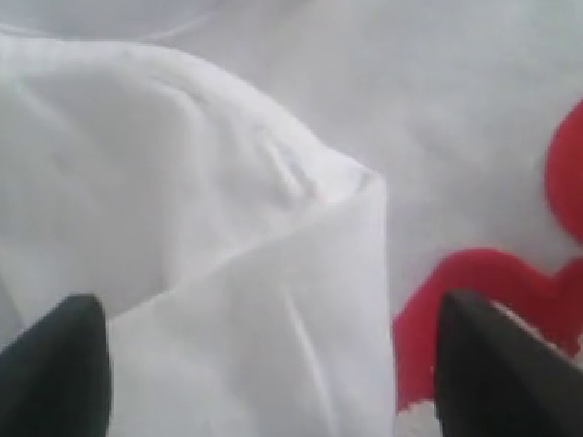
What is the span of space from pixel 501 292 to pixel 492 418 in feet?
0.245

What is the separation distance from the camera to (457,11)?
171 millimetres

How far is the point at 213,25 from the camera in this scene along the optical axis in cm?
18.1

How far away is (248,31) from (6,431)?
12.1cm

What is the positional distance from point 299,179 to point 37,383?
0.078 m

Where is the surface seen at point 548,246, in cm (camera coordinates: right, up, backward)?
(5.5, -0.6, -16.3)

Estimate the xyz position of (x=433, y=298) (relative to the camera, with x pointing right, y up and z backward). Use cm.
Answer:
(3.2, -1.8, -17.0)

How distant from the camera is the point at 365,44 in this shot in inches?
6.89

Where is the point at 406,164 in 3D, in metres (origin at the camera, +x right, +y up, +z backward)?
(0.026, 0.012, -0.173)

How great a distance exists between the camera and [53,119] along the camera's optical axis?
0.167m

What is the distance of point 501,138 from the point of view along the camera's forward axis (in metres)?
0.167

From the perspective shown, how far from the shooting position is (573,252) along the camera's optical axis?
0.529 feet

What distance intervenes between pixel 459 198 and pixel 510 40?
0.121 ft

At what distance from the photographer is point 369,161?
173 mm

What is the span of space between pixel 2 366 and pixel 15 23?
107 millimetres

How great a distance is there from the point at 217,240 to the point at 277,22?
57 millimetres

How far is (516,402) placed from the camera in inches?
3.53

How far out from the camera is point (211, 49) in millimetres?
179
